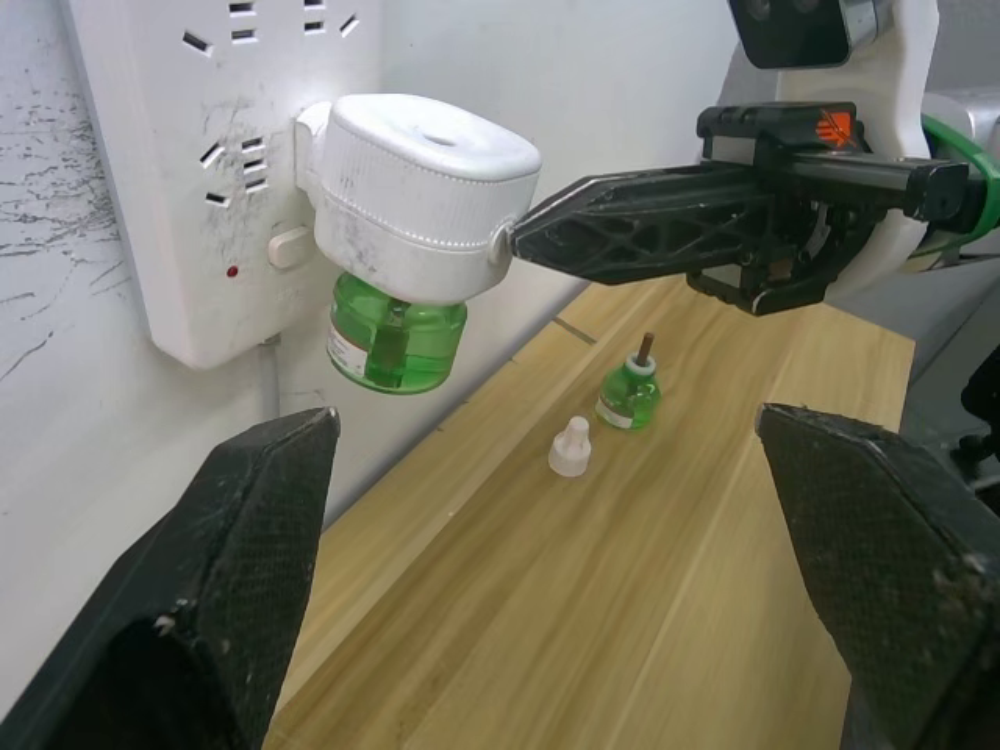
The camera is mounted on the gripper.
Question: check: width of the small white cap < 5cm? Answer in JSON.
Answer: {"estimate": true}

Question: How distant is the green bottle from the small white cap, in cm? Answer in JSON.
Answer: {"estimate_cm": 25}

Question: I want the one farther from the camera, the small white cap or the green bottle. Answer in JSON.
Answer: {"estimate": "small white cap"}

